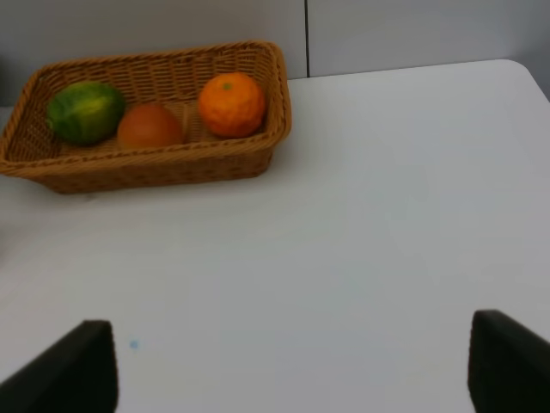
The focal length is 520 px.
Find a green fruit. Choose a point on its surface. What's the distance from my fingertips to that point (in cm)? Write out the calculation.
Where the fingertips would meet: pixel (293, 343), depth ≈ 12.0 cm
Green fruit: pixel (87, 111), depth ≈ 57.0 cm
Forward = object depth - fingertip depth = 57.0 - 12.0 = 45.0 cm
Right of the fingertips ≈ -20.8 cm
Down from the fingertips ≈ -13.9 cm
Straight-line distance = √(forward² + right² + down²) = √(45.0² + (-20.8)² + (-13.9)²) = 51.5 cm
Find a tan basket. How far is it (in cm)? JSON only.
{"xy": [170, 77], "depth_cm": 65.8}
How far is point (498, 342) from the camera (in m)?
0.111
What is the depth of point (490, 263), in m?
0.466
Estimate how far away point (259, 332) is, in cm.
43.5
